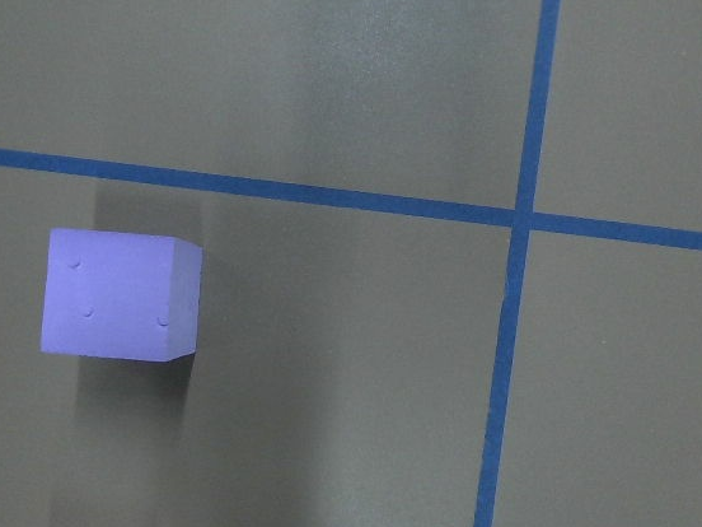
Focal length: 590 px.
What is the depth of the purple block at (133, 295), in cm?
30.1
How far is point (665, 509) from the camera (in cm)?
32.8
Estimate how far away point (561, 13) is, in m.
0.332
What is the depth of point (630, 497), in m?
0.329
